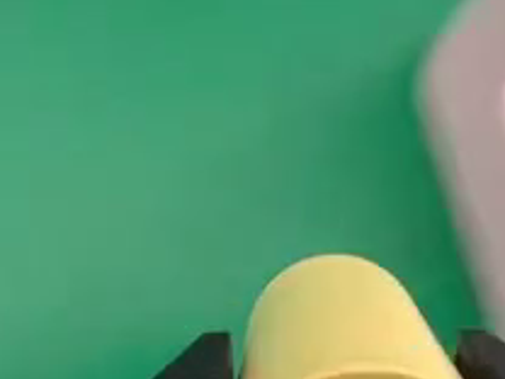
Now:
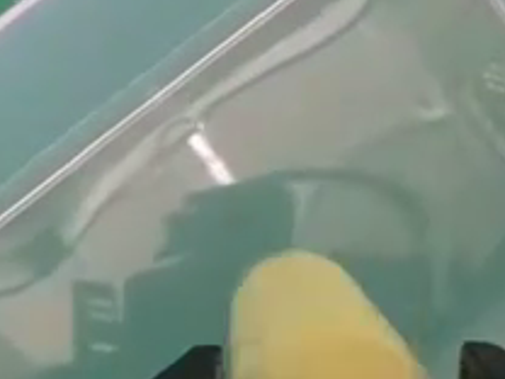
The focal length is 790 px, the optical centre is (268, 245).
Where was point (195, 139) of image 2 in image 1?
out of view
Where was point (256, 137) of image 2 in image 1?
out of view
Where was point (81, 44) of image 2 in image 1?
out of view
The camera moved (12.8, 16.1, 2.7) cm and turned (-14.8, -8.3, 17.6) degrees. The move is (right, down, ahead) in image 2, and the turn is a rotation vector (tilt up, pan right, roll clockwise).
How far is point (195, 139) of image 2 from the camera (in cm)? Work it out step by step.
In image 1: out of view, so can't triangulate
Depth ~ 19.8 cm
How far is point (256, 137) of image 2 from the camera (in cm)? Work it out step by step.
In image 1: out of view, so can't triangulate
Depth ~ 19.9 cm
